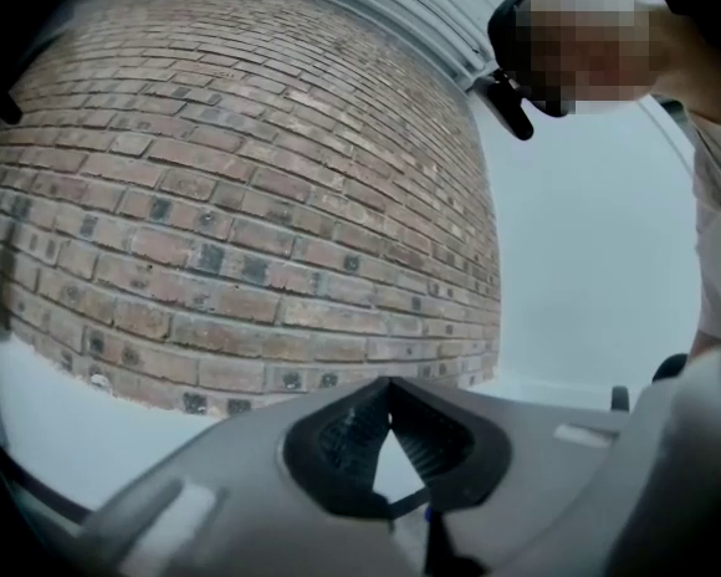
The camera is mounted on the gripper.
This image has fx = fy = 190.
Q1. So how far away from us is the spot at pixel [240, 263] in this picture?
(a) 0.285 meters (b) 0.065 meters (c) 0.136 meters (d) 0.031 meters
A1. (a)

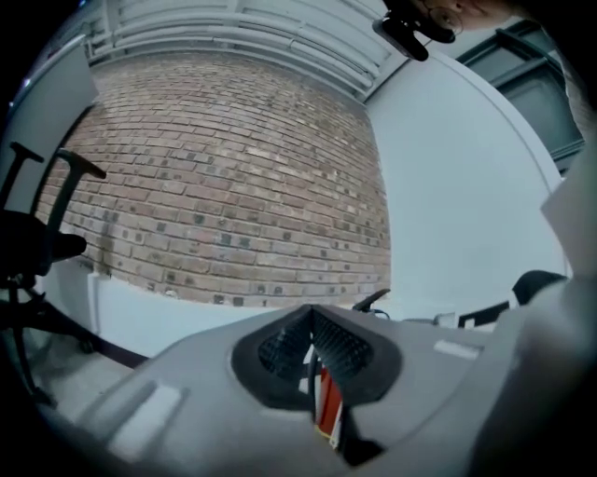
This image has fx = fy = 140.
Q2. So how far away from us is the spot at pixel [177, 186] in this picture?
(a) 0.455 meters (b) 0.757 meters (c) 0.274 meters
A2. (a)

